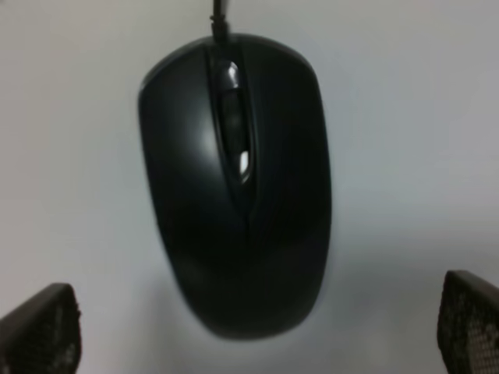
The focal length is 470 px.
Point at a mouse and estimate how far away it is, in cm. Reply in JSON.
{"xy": [231, 112], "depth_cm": 14.1}
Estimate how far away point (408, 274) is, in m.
0.20
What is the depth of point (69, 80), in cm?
16.1
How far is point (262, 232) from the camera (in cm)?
14.8
